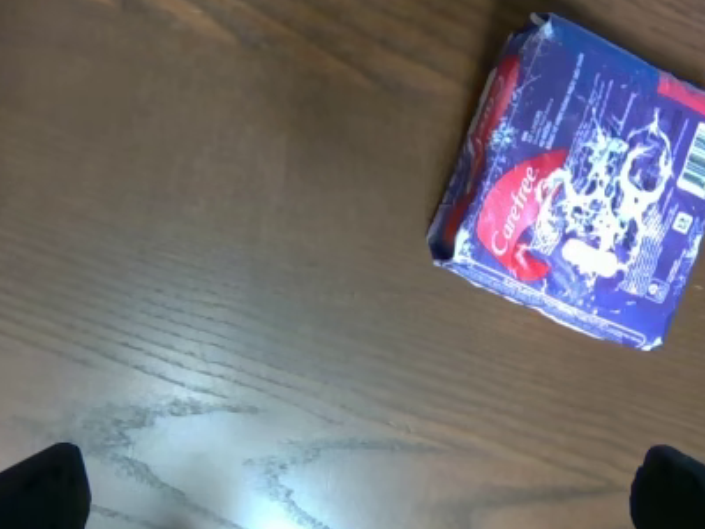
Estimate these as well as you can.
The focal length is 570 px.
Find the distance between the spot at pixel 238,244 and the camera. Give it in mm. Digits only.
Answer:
304
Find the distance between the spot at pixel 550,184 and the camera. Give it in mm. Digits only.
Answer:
257
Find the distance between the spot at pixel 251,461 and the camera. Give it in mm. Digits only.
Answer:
315
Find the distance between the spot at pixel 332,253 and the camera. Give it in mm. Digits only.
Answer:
310
